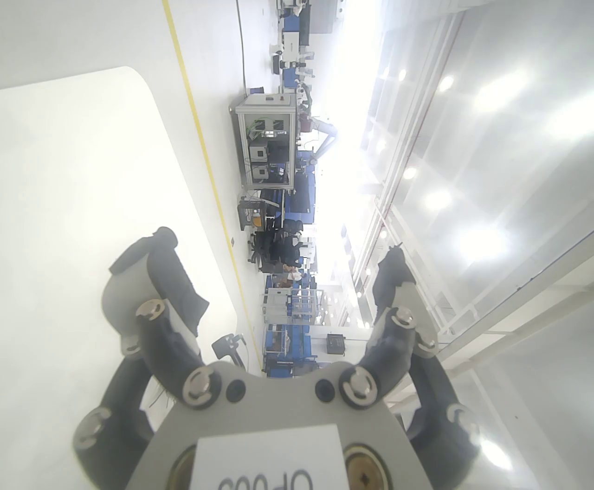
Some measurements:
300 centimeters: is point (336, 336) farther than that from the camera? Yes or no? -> yes
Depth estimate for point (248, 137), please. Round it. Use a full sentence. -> The picture puts point (248, 137) at a depth of 315 centimeters.
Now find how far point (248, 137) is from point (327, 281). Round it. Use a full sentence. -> In the real scene, point (327, 281) and point (248, 137) are separated by 579 centimeters, point to point.
